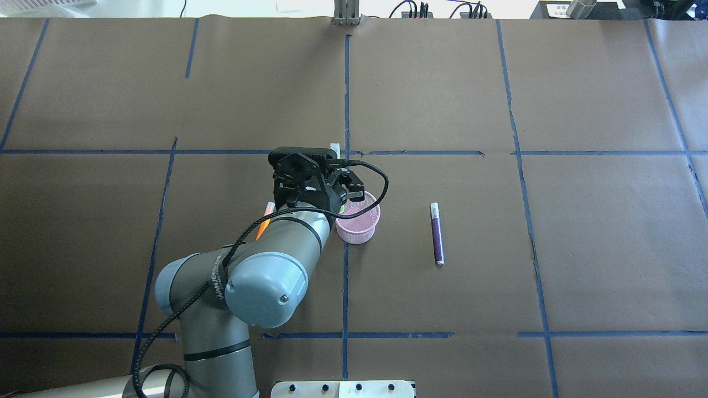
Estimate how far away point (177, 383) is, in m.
0.427
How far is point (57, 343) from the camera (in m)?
0.740
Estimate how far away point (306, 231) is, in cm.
45.4
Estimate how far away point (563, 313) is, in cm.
77.7
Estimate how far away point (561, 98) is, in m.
0.955
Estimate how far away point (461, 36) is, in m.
1.019
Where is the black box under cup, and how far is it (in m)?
(603, 10), 1.105 m
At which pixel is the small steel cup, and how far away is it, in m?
(578, 9), 1.075 m
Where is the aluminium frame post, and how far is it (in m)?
(346, 12), 0.992 m
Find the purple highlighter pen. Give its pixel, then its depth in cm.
(435, 207), 85.1 cm
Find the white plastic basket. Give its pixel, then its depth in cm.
(11, 8), 114.2 cm
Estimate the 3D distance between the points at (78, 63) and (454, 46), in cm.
96.2
